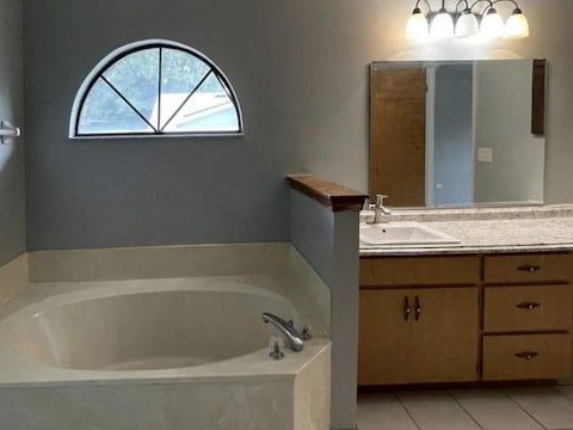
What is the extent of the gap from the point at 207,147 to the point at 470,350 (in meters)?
1.76

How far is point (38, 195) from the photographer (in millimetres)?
3602

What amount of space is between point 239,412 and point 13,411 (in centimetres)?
76

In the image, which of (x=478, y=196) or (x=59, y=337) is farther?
(x=478, y=196)

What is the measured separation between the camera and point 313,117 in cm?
373

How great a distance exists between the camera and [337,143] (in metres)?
3.75

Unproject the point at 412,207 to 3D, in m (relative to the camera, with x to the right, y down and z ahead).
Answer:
(0.73, -0.04, 3.82)

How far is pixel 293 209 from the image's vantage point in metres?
3.64

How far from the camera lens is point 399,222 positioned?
148 inches

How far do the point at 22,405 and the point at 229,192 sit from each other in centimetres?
178

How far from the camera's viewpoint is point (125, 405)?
2256 millimetres

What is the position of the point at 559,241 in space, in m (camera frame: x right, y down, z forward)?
(1.32, 0.13, 3.21)

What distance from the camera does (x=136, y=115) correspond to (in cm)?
375

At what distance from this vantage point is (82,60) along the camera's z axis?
11.7 ft

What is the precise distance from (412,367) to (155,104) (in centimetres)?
201

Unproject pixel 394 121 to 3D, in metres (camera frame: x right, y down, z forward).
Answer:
(0.61, -0.53, 3.74)

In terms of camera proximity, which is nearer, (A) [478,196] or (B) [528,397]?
(B) [528,397]

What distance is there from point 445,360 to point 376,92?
1.52m

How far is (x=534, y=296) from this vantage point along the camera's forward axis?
3183 mm

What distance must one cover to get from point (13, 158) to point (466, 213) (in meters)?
2.51

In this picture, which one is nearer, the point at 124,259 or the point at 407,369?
the point at 407,369
